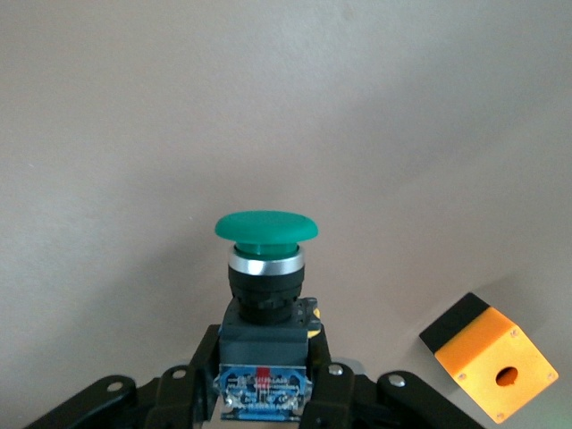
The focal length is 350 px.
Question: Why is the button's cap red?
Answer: The button's cap is green, not red.

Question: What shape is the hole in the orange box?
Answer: Round

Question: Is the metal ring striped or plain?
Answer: Plain

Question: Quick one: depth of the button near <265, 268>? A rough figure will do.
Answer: Roughly 12 centimeters.

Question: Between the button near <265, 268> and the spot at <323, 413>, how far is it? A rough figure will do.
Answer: Roughly 5 centimeters.

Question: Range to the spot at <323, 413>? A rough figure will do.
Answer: Roughly 9 centimeters.

